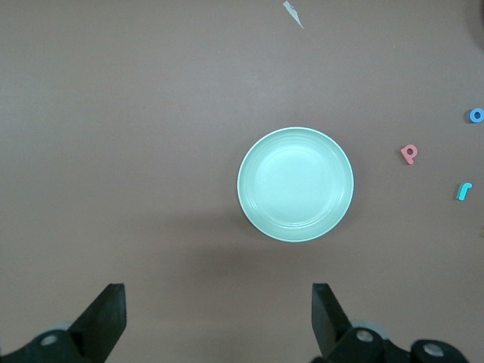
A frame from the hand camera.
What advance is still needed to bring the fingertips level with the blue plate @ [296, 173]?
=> Estimated 39.5 centimetres.
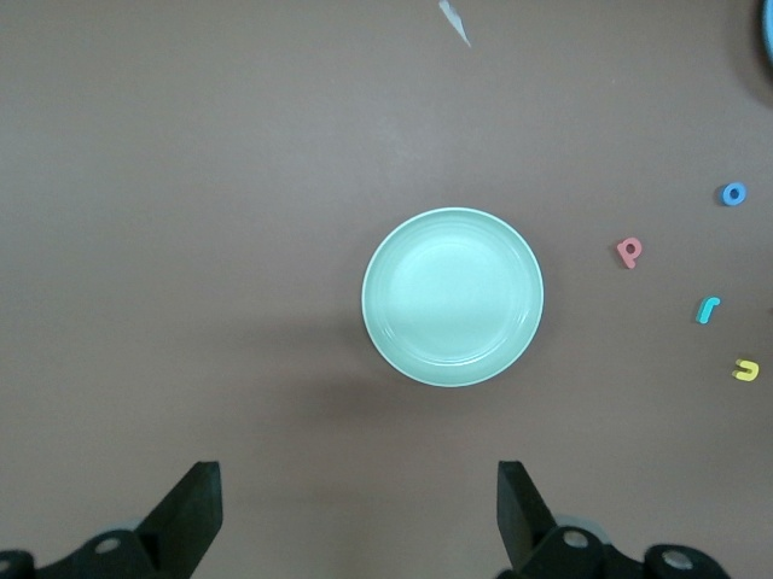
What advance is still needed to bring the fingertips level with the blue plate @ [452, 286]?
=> Estimated 36.5 centimetres.
